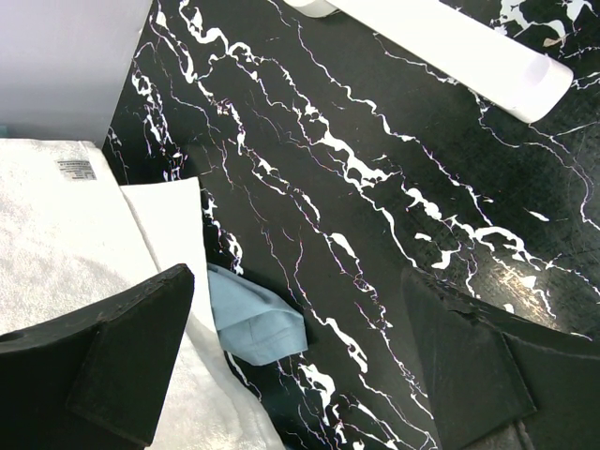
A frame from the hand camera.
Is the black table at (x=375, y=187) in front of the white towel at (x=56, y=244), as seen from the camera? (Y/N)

Y

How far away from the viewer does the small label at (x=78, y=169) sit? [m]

0.367 meters

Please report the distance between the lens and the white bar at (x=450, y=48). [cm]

20.4 centimeters

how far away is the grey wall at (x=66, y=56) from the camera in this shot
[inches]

15.1 inches

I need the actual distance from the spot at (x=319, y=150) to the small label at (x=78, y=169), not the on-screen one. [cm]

25.2 centimeters

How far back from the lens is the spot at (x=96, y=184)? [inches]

14.6 inches

